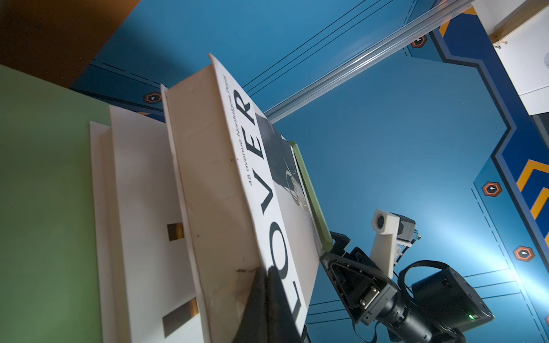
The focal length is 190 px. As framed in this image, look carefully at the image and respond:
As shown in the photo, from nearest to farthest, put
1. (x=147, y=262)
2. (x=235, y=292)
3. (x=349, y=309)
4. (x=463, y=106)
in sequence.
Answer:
(x=235, y=292)
(x=147, y=262)
(x=349, y=309)
(x=463, y=106)

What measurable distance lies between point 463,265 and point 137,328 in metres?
0.914

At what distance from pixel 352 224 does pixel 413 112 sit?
16.87 inches

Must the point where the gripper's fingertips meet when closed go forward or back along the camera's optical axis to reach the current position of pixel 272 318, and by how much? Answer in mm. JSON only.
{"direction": "back", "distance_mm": 29}

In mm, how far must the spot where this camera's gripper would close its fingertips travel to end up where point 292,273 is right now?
38

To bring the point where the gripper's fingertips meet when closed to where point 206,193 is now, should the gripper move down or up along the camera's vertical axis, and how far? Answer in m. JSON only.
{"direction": "up", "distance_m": 0.038}

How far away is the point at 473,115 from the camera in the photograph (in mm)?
600

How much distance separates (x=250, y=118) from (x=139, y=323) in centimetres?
13.7

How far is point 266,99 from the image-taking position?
71.0 centimetres

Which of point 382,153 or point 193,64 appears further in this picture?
point 382,153

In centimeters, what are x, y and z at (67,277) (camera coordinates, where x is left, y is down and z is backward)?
(10.8, 5.5, -10.4)

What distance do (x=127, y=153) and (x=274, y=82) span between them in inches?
21.55

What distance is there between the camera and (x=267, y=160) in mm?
160

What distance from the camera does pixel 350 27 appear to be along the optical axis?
510 mm

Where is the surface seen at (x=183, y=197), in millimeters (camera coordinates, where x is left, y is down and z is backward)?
(48, 15, -110)

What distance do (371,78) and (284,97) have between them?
31.8 centimetres

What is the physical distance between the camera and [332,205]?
0.772 meters

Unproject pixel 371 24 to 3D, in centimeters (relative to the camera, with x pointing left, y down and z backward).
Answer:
(-28.9, -37.3, -53.5)

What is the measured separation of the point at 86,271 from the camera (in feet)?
0.364

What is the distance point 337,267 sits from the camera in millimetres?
255

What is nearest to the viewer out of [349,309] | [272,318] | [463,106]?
[272,318]

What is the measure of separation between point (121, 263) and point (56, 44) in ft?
1.068

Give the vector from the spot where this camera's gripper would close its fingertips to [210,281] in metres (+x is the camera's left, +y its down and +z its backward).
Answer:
(0.028, 0.003, -0.004)

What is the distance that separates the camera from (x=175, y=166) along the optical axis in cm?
11.5

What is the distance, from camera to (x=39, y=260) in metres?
0.098

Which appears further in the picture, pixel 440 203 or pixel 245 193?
pixel 440 203

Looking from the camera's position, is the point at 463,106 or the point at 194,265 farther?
the point at 463,106
